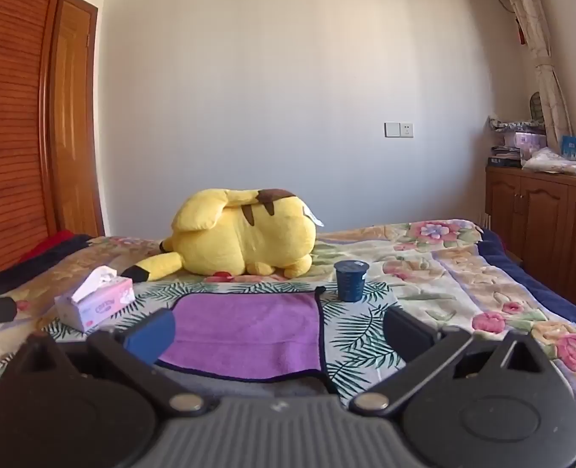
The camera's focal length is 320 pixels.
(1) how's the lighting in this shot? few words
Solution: bright daylight, gripper in shadow
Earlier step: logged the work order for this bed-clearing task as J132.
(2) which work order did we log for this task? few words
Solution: work order J132
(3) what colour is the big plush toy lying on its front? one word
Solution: Yellow
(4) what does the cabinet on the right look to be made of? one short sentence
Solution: It looks like it's made of reddish-brown wood.
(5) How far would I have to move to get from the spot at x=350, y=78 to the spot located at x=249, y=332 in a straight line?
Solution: about 154.5 cm
